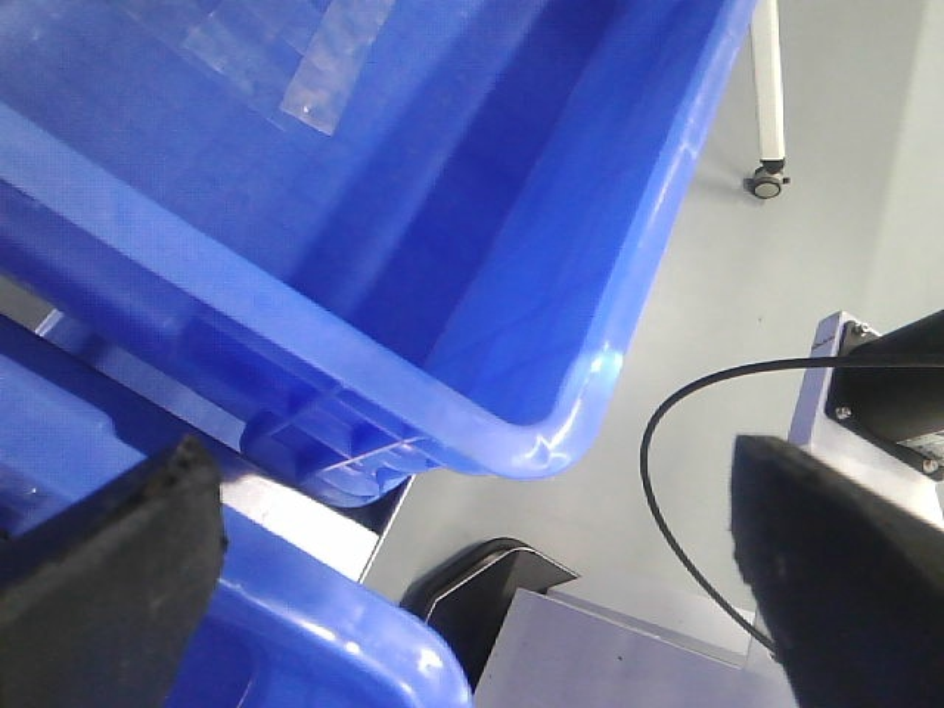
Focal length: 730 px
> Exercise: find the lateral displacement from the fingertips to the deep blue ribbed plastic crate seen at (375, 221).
4.4 cm left
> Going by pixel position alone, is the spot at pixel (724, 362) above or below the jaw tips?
above
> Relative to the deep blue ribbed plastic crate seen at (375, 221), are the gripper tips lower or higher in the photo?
lower
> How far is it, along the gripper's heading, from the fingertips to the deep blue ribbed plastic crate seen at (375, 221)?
approx. 26.0 cm
